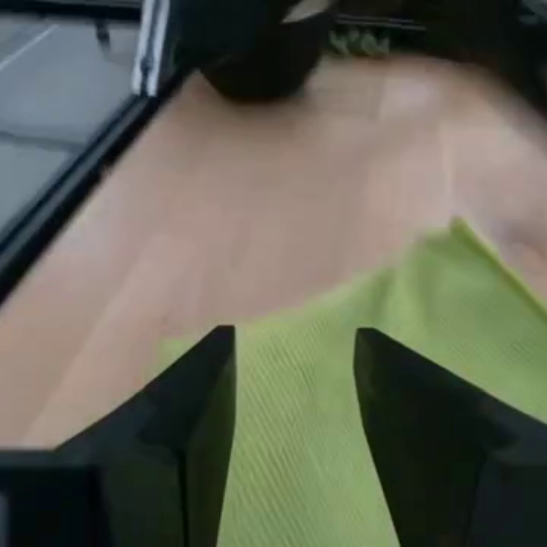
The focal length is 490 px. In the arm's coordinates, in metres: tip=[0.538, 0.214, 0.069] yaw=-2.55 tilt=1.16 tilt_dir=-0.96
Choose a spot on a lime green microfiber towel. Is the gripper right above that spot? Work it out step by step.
Lime green microfiber towel: pixel (448, 303)
Where the gripper would land: (298, 491)
Error right in the image ≈ 0.069 m
Error up in the image ≈ 0.078 m
Image right, in the arm's axes = (cos(yaw), sin(yaw)) = (cos(-2.55), sin(-2.55)) = (-0.830, -0.558)
Image up, in the arm's axes = (-sin(yaw), cos(yaw)) = (0.558, -0.830)
Move = error right × image right + error up × image up = 0.069 × (-0.830, -0.558) + 0.078 × (0.558, -0.830) = (-0.014, -0.103) m
Goal = tip + move = (0.538, 0.214) + (-0.014, -0.103) = (0.524, 0.111) m
Distance to move = √((-0.014)² + (-0.103)²) = 0.104 m
Lined up (within 0.02 m)? 0.104 ≥ 0.02, so no
